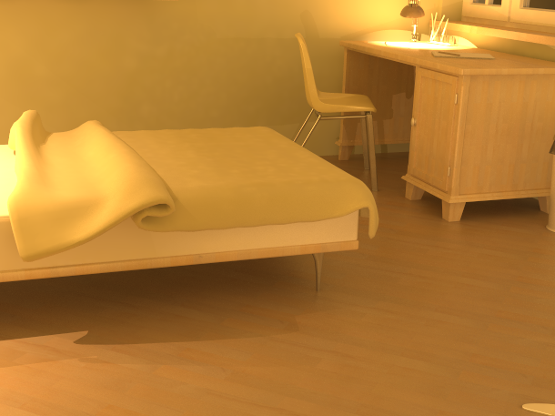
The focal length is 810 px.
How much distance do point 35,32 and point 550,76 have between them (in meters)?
2.67

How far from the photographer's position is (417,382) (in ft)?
7.52

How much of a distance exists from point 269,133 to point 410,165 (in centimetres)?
92

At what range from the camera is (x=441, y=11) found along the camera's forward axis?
5.10m

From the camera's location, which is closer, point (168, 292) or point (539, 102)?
point (168, 292)

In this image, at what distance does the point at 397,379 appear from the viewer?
2311 mm

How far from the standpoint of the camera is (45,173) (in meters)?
2.76

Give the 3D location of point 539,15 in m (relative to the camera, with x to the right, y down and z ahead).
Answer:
(1.41, -1.03, 4.39)

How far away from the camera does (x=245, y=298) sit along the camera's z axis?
2.87 meters

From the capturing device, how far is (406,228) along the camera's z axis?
3713 millimetres

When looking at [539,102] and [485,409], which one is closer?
[485,409]

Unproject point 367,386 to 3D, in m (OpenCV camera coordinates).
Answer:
(0.26, 0.51, 2.27)

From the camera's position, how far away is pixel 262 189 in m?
2.70

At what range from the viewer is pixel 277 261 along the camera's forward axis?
3.24m

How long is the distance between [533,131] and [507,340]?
5.26 ft

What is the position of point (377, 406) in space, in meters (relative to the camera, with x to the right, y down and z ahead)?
(0.27, 0.54, 2.16)

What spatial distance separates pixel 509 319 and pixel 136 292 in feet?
4.33

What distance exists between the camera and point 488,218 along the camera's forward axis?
154 inches

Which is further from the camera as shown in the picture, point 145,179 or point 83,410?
point 145,179

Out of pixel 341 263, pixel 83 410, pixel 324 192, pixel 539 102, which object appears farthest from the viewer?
pixel 539 102

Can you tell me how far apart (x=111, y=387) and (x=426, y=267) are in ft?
4.85

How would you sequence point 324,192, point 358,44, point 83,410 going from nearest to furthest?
point 83,410
point 324,192
point 358,44

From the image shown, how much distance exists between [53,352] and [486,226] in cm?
218
